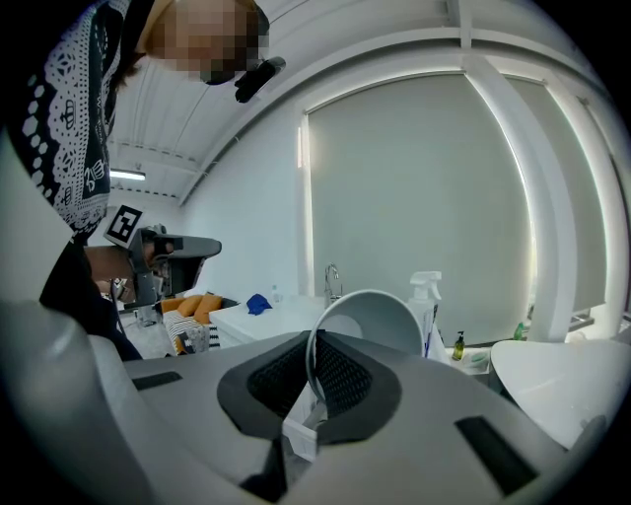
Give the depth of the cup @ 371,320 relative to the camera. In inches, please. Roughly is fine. ~5 inches
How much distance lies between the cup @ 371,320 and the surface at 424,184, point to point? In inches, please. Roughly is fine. ~40 inches
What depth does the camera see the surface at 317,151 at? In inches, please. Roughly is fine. ~45 inches
